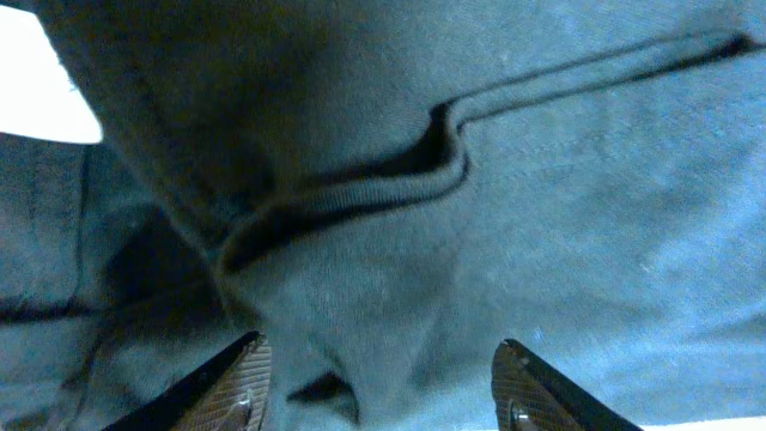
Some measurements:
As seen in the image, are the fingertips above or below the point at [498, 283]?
below
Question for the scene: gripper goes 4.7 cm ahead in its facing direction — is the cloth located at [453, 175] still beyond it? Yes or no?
no
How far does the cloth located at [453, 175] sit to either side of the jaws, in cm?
2.1 cm to the right
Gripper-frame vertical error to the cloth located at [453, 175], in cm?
3.3 cm up
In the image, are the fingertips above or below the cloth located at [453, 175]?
below
